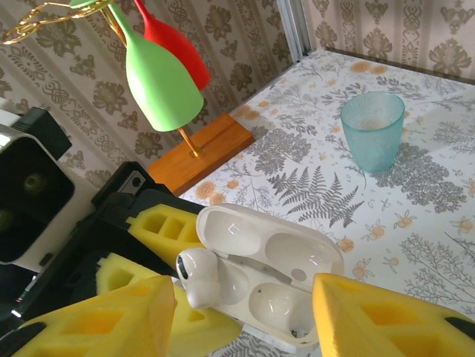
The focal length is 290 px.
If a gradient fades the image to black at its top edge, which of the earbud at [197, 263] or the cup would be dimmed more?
the cup
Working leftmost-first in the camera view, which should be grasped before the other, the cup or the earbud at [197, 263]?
the earbud
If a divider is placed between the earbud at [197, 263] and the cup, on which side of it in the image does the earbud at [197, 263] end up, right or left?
left
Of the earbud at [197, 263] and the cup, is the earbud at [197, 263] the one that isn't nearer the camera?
no
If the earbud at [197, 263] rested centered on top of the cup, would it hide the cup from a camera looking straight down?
no
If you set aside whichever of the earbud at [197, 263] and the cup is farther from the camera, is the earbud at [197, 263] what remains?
yes
